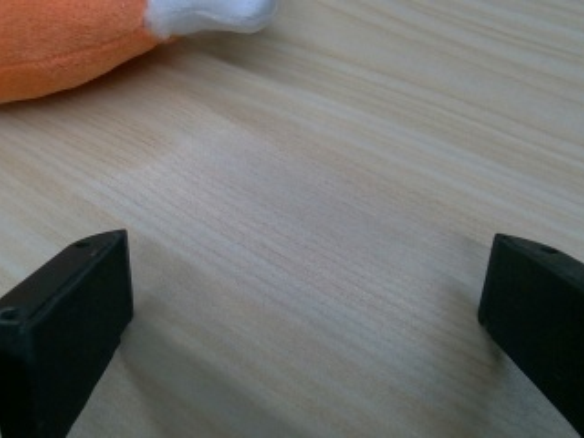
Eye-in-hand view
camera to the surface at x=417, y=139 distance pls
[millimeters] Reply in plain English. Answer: The surface at x=417, y=139 has a depth from the camera of 129 millimeters.
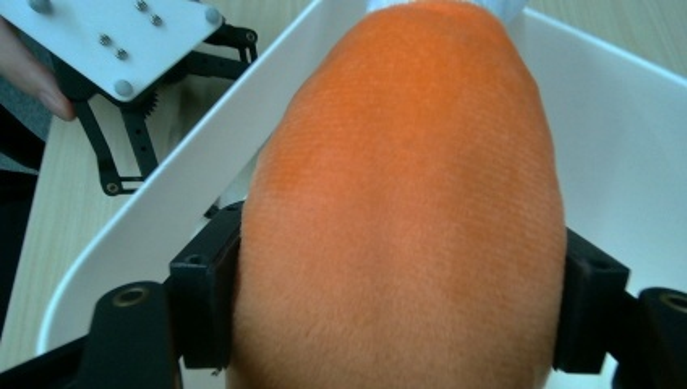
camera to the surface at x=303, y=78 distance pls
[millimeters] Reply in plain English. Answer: The surface at x=303, y=78 has a depth from the camera of 148 millimeters.
